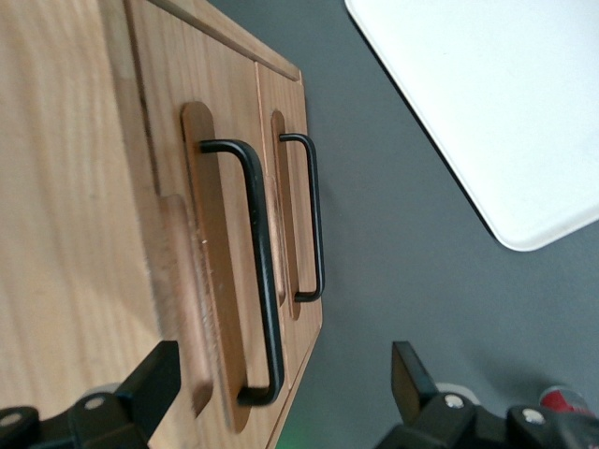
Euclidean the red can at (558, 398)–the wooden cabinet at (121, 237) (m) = 0.55
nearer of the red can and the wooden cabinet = wooden cabinet
